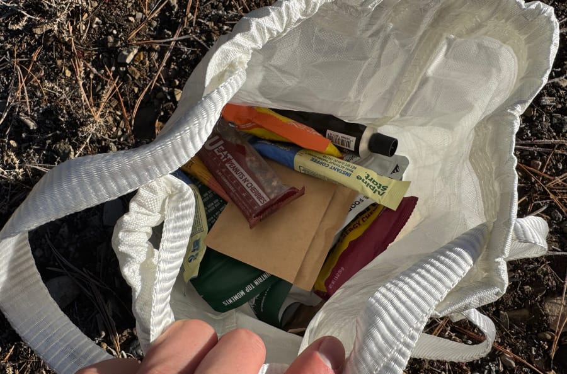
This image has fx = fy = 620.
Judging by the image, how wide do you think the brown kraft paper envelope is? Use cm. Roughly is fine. 10
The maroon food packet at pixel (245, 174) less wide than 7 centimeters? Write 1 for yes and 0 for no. 1
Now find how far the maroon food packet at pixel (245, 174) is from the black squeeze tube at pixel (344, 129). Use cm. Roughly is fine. 8
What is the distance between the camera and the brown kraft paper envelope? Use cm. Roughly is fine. 48
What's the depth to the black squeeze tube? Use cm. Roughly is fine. 48
